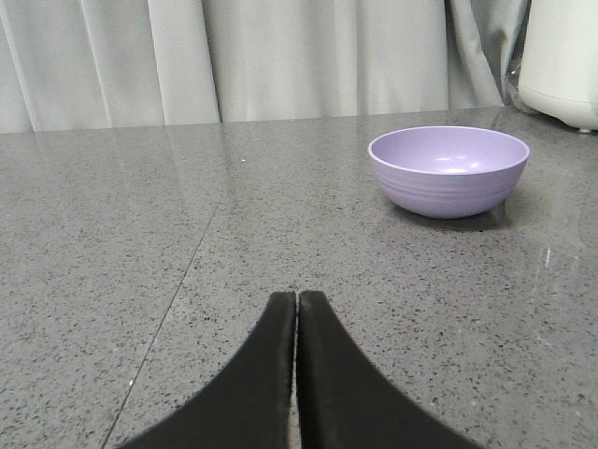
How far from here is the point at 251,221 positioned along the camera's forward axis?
0.443 m

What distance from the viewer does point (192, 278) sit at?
0.358 metres

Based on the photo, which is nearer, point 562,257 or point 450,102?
point 562,257

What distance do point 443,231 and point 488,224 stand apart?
0.132ft

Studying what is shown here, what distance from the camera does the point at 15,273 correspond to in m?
0.382

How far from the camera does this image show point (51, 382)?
26.8 centimetres

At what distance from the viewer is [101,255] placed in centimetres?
39.9

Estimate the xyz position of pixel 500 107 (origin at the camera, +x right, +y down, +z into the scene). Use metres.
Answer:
(0.328, -0.169, 0.768)

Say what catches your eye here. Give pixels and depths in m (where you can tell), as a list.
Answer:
- bowl (447, 169)
- white appliance (561, 56): 0.600 m

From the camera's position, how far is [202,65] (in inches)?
29.82

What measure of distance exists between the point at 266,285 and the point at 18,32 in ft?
2.202

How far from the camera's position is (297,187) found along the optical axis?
1.678 feet

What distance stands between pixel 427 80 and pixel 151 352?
637 millimetres

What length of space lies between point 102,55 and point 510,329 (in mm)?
723

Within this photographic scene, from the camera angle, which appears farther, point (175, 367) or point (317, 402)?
point (175, 367)

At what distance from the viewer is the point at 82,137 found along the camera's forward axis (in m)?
0.762

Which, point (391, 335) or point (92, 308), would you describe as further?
point (92, 308)

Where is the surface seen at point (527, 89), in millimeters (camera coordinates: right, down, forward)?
(327, -174, 677)
